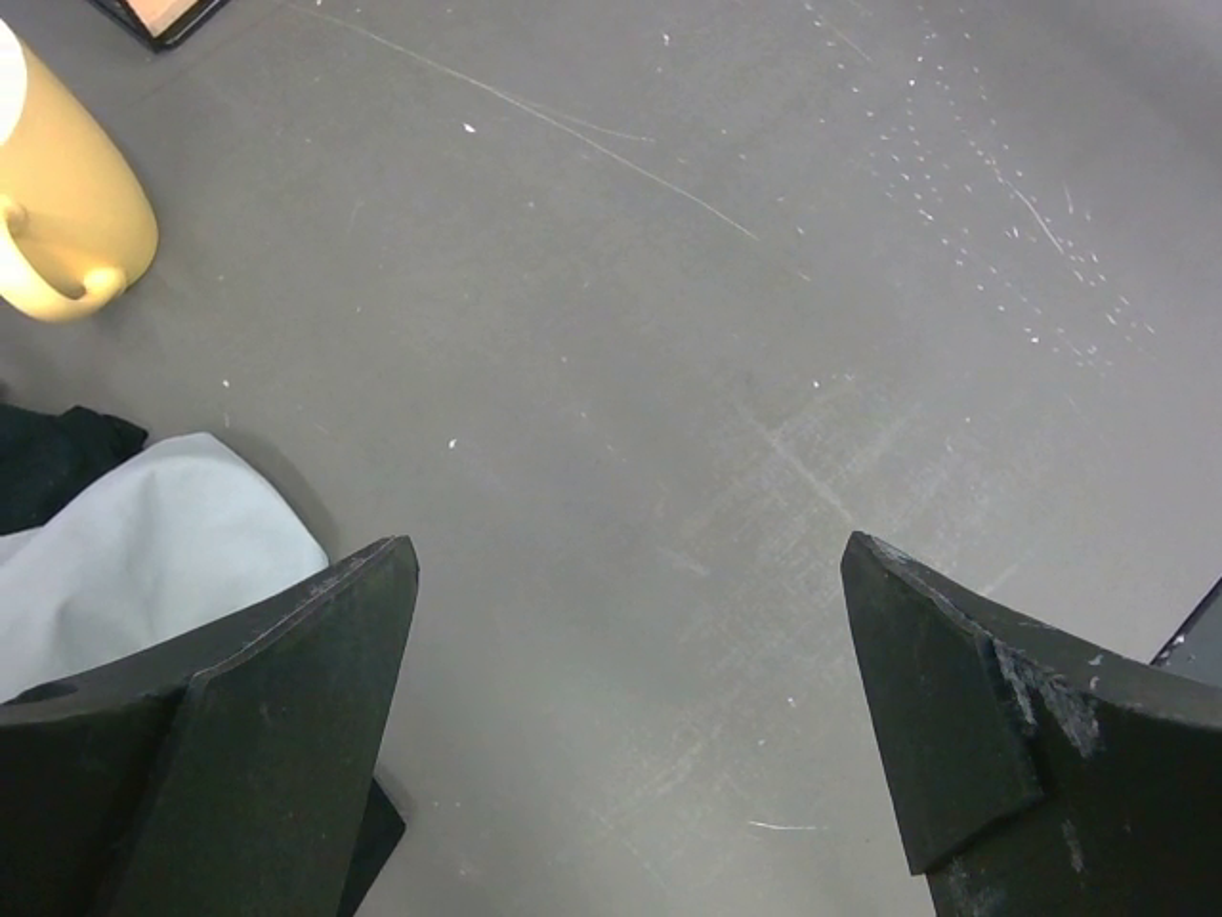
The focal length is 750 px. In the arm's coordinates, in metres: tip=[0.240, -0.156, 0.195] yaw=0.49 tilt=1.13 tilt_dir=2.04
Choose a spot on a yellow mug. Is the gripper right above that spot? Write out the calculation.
Yellow mug: pixel (79, 224)
Where the gripper would land: (616, 610)
Offset right in the picture ≈ -0.211 m
Offset up in the picture ≈ 0.143 m
Picture right, in the arm's axes = (cos(yaw), sin(yaw)) = (cos(0.49), sin(0.49)) = (0.882, 0.471)
Picture up, in the arm's axes = (-sin(yaw), cos(yaw)) = (-0.471, 0.882)
Move = offset right * picture right + offset up * picture up = -0.211 * (0.882, 0.471) + 0.143 * (-0.471, 0.882) = (-0.253, 0.027) m
New position = tip + move = (0.240, -0.156) + (-0.253, 0.027) = (-0.013, -0.129) m
Length of the move = sqrt((-0.253)^2 + 0.027^2) = 0.254 m
Lined up (within 0.02 m)? 0.254 >= 0.02, so no
